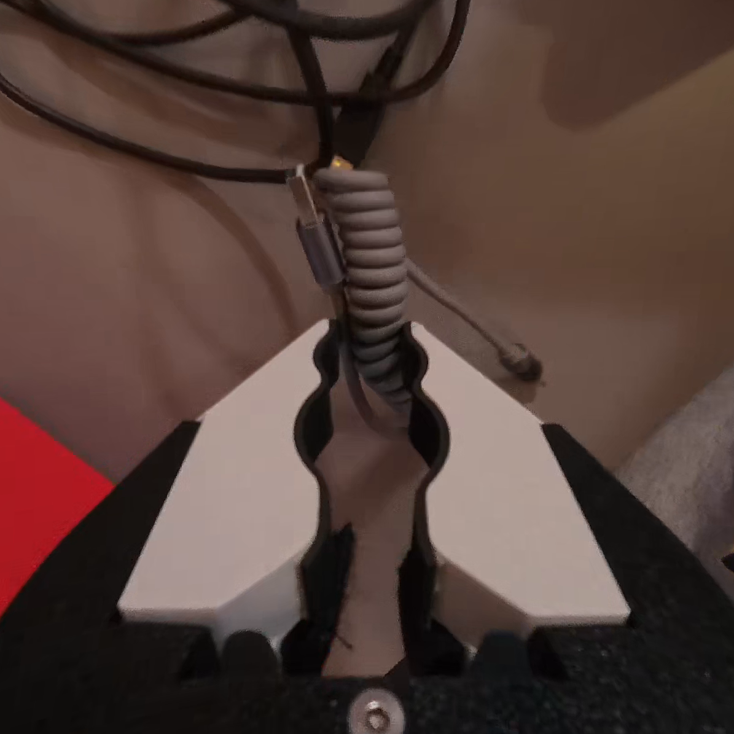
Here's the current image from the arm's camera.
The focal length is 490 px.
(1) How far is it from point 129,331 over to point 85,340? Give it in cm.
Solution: about 2.1 centimetres
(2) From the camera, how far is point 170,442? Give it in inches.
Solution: about 3.5 inches
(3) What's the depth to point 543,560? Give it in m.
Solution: about 0.069 metres
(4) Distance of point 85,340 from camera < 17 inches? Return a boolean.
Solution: true
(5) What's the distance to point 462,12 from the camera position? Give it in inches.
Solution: about 6.8 inches
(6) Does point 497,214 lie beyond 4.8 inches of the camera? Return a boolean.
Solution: true
